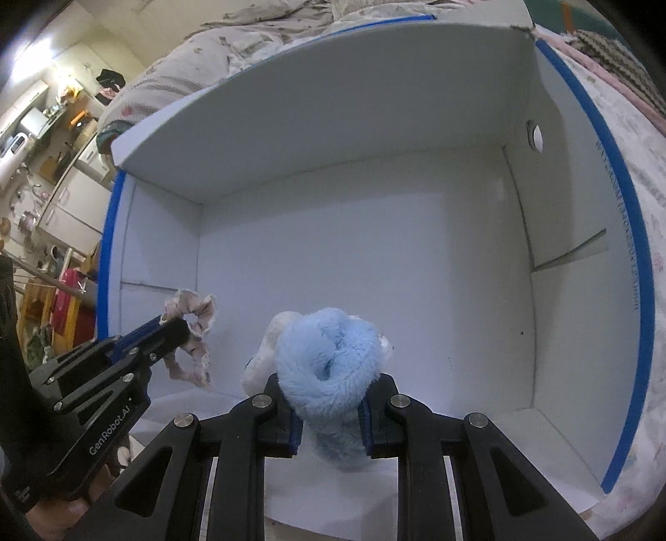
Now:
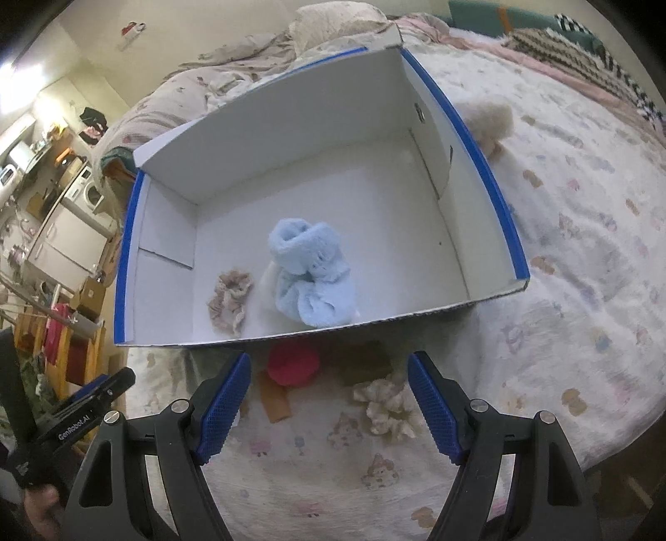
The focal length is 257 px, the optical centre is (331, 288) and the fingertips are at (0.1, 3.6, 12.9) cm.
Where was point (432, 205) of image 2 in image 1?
[523, 277]
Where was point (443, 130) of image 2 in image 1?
[589, 196]
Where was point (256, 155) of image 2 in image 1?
[286, 148]
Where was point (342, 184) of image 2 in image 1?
[403, 212]
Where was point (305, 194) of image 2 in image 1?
[351, 217]
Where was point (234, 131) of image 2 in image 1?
[255, 113]
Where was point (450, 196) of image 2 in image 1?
[559, 286]
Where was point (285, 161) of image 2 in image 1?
[327, 160]
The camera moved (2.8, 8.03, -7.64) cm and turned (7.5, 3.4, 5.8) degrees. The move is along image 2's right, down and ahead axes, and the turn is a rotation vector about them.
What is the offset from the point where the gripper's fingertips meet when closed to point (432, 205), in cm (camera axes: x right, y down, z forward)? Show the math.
Match in image 1: (523, 277)
Lens distortion: large, but it mostly cancels out here
With the camera's turn undone = (523, 277) rotated by (-7.5, -3.4, -5.8) degrees = (500, 293)
Disparity in y = 293 − 205 = 88 px
Pixels from centre = 293 − 288 = 5 px
Depth = (focal length × move down − pixels from centre × move ahead) ÷ disparity = (257 × 8.03 − 5 × (-7.64)) ÷ 88 = (2063.71 − (-38.2)) ÷ 88 = 2101.91 ÷ 88 = 23.9 cm
Right of the camera ≈ 10.4 cm
Down from the camera ≈ -8.5 cm
Offset = (right, down, depth) − fingertips = (10.4, -8.5, 23.9) − (0.1, 3.6, 12.9) = (10.3, -12.1, 11.0) cm
Would the fingertips close on that exact spot? no
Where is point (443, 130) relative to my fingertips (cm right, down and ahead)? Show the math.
Match in image 1: (589, 196)
Lens distortion: too large to triangulate
Depth ≈ 15.7 cm
Right of the camera ≈ 8.6 cm
Down from the camera ≈ -12.2 cm
Offset = (right, down, depth) − fingertips = (8.6, -12.2, 15.7) − (0.1, 3.6, 12.9) = (8.5, -15.8, 2.8) cm
Would the fingertips close on that exact spot? no
